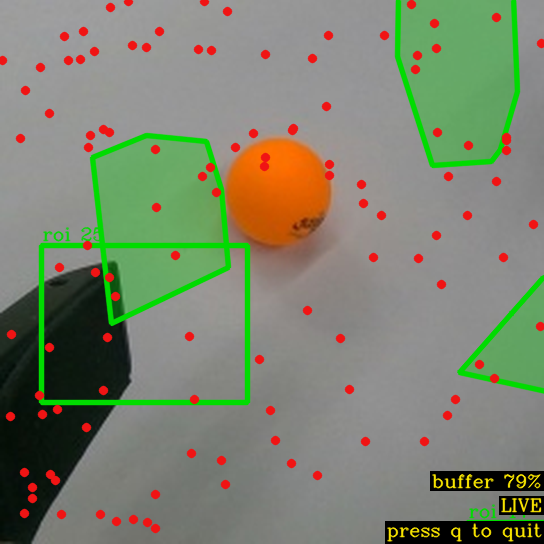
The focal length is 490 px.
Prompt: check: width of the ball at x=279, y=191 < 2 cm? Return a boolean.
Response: false

